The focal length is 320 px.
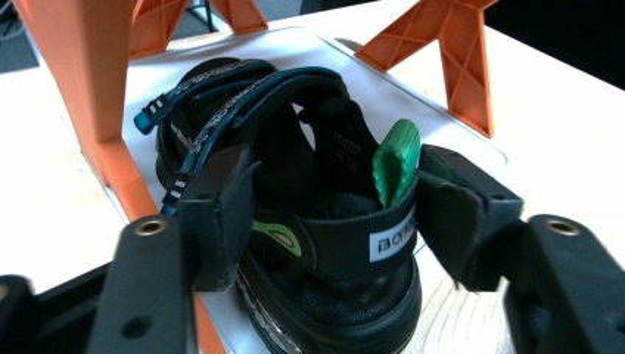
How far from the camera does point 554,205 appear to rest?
0.229m

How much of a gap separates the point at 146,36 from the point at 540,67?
0.434 metres

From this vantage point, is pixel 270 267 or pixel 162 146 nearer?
pixel 270 267

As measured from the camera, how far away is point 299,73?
5.15 inches

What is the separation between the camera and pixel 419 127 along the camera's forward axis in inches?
9.75

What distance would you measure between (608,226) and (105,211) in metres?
0.324

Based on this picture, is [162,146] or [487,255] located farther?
[162,146]

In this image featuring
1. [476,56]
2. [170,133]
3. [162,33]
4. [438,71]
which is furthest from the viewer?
[438,71]

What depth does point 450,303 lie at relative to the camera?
0.167 metres

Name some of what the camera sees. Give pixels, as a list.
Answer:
- black sandal (295,177)

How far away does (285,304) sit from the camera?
111 mm

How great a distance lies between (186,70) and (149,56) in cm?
3.7

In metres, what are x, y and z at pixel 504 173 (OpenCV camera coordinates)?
(0.136, -0.003, 0.225)

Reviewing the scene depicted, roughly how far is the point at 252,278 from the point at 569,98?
0.400 metres

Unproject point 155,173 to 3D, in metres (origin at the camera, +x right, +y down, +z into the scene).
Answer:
(-0.089, -0.002, 0.181)

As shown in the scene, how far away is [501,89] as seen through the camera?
0.335 meters

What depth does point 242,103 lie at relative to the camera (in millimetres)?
113

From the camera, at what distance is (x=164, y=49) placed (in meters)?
0.267
